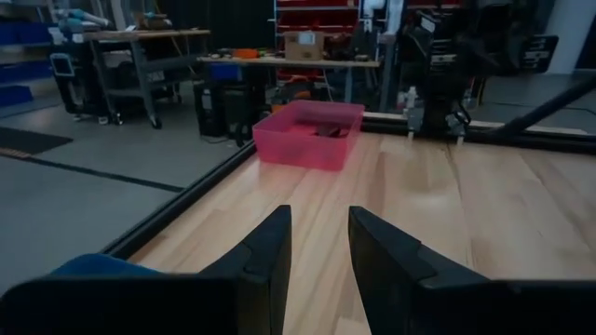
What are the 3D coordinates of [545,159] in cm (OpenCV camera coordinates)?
(48.5, -2.1, 58.9)

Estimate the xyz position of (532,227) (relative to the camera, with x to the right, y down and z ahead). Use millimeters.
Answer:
(312, 77, 400)

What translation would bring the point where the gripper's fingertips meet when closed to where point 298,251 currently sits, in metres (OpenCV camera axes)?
(-0.012, 0.079, 0.253)

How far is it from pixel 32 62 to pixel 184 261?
5.658 metres

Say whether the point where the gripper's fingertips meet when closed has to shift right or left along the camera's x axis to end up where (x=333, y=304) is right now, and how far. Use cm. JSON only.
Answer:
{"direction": "right", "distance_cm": 2.3}

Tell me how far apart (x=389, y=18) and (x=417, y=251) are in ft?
8.688

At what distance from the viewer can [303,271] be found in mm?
334

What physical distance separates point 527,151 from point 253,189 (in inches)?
22.61

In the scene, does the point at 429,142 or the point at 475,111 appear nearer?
the point at 429,142

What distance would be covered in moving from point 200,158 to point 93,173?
0.822 metres

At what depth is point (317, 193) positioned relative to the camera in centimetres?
48.6

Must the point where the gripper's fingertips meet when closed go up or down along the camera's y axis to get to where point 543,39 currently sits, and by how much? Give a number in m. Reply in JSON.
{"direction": "up", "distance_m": 0.216}

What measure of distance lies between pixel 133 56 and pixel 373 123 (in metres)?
3.259

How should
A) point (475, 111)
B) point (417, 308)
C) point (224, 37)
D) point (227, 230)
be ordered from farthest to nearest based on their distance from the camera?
point (224, 37), point (475, 111), point (227, 230), point (417, 308)

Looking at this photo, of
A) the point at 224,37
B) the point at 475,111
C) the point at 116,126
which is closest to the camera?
the point at 475,111

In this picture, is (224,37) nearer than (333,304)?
No

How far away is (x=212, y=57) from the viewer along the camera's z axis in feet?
9.921

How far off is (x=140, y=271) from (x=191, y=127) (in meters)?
3.390

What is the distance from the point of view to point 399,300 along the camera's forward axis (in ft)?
0.224

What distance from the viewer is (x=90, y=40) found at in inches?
125.33

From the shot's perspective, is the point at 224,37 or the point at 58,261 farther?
the point at 224,37

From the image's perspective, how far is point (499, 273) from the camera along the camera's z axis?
328 mm

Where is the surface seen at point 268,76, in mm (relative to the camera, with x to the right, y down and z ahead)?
(-357, -1062, 3424)

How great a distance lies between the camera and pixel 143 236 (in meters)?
0.376

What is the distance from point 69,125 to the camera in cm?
347.4

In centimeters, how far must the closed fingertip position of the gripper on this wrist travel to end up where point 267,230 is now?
3.3

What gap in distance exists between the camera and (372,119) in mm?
778
